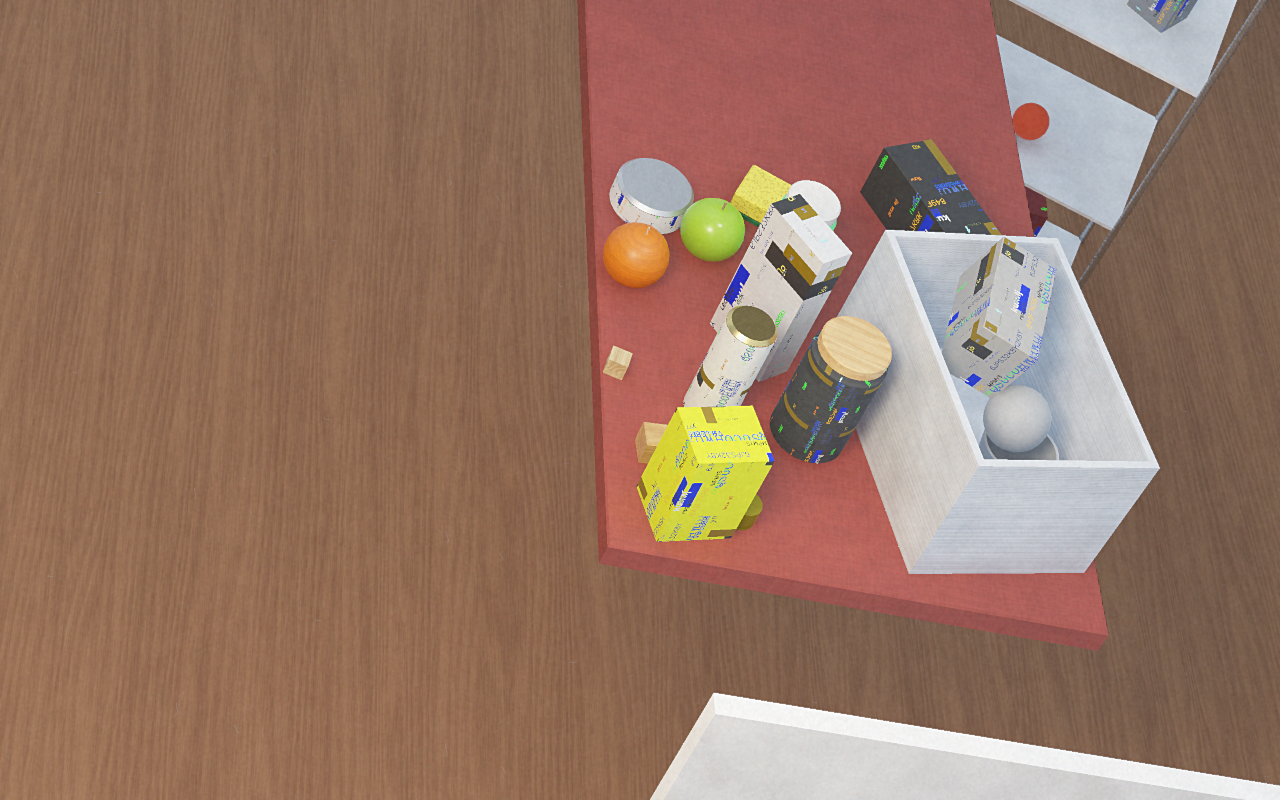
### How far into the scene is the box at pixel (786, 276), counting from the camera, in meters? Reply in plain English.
2.76m, roughly.

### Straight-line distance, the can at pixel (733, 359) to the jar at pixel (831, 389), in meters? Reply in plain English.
Approximately 0.10m.

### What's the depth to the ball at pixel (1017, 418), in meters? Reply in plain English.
Looks like 2.74m.

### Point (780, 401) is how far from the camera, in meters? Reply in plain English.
That's 2.78m.

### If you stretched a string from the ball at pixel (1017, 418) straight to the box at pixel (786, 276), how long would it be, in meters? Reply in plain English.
I get 0.27m.

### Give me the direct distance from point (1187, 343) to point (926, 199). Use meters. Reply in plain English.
The distance is about 1.63m.

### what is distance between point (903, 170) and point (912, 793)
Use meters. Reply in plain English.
Around 0.92m, point to point.

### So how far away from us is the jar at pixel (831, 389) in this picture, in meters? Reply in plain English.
Looks like 2.71m.

